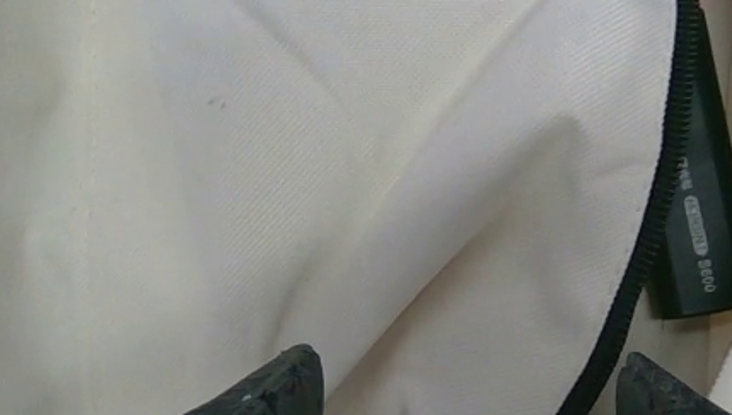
| est. distance point 84,23 to point 238,327 (metres) | 0.09 |
| depth to point 238,327 (metres) | 0.19 |
| measured distance point 236,296 to point 128,193 (metres) | 0.04 |
| point 128,193 distance from viewpoint (metres) | 0.20 |
| depth of point 441,304 (metres) | 0.18 |
| distance between point 441,304 and point 203,149 (metres) | 0.07 |
| point 84,23 depth from viewpoint (metres) | 0.20 |
